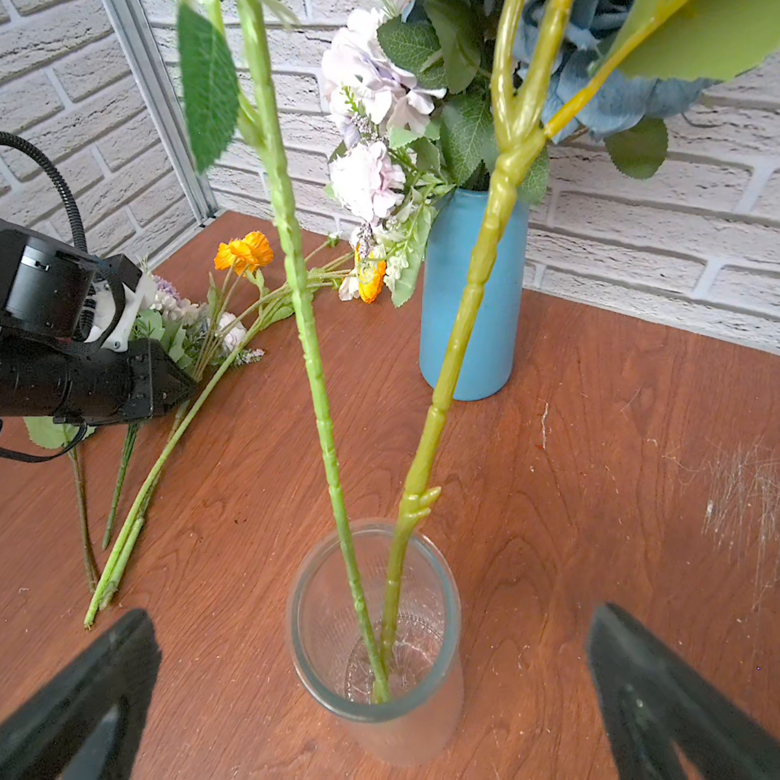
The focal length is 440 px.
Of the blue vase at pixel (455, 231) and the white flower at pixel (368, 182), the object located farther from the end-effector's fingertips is the blue vase.
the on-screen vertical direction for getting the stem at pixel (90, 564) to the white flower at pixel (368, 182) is up
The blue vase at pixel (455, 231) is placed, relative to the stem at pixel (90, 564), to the right in this shot.
